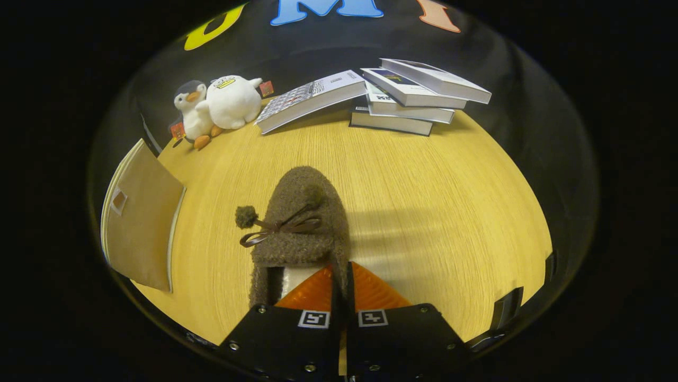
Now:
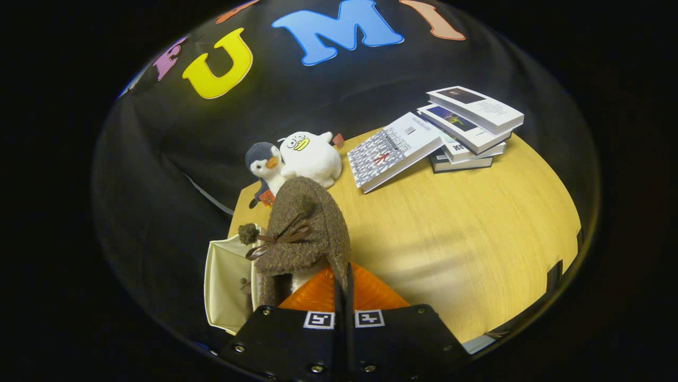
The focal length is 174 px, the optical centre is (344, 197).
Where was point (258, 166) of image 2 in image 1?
[180, 99]
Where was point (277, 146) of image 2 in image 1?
[207, 85]
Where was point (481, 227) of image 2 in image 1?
[383, 192]
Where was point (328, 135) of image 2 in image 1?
[258, 80]
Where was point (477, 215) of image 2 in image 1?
[383, 175]
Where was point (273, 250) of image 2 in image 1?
moved
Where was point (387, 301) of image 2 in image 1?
on the gripper
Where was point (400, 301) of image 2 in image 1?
on the gripper
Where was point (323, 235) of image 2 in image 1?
moved
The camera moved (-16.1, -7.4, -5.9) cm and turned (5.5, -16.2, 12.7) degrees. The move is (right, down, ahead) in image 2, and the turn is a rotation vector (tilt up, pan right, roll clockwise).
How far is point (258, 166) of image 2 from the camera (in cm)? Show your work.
In image 1: (180, 99)
Lens distortion: too large to triangulate
Depth ≈ 40.1 cm
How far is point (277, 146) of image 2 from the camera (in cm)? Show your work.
In image 1: (207, 85)
Lens distortion: too large to triangulate
Depth ≈ 46.3 cm
